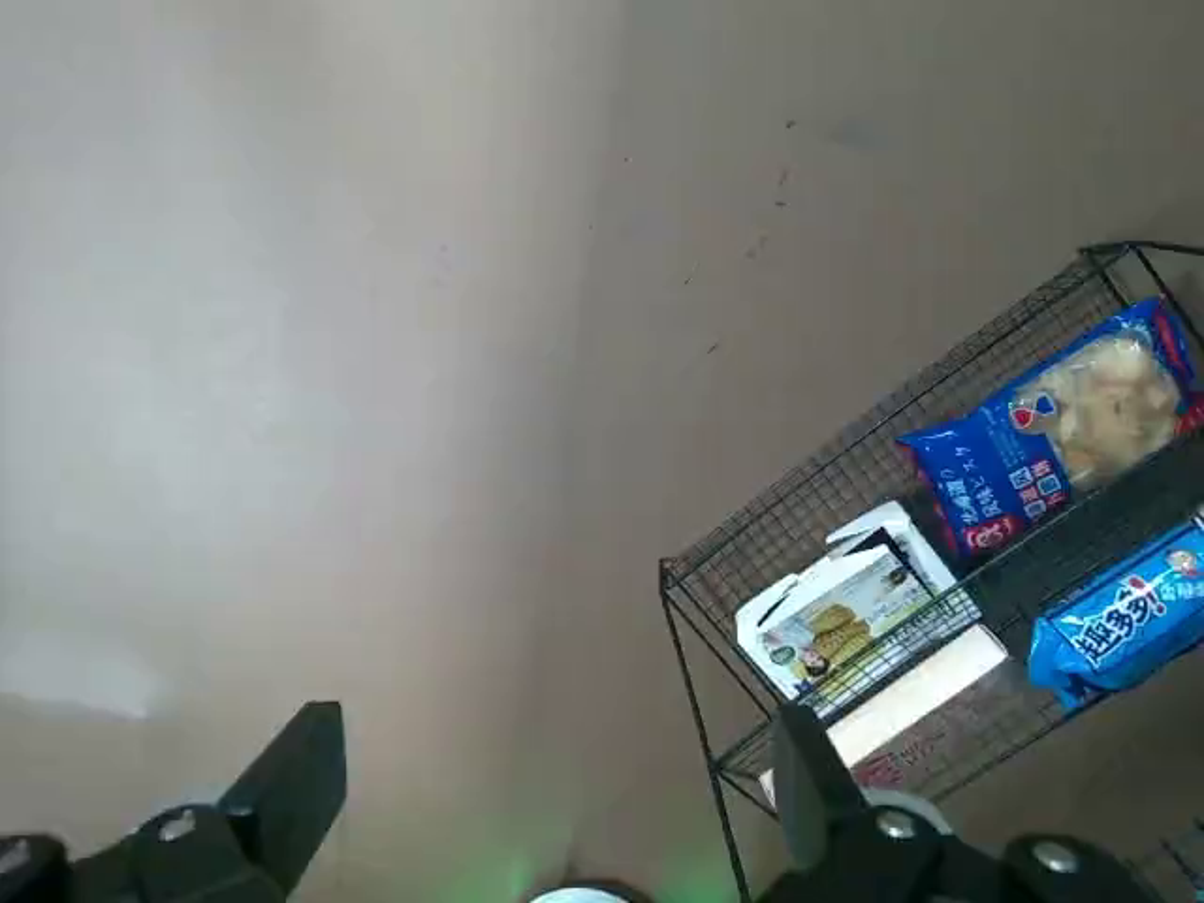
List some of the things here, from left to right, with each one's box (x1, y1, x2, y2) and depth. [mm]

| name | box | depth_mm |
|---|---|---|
| black wire basket | [660, 243, 1204, 899] | 587 |
| white cardboard box | [736, 500, 978, 715] | 536 |
| white cardboard box | [760, 625, 1008, 805] | 394 |
| blue snack bag | [897, 297, 1195, 555] | 509 |
| blue cookie package | [1029, 521, 1204, 707] | 376 |

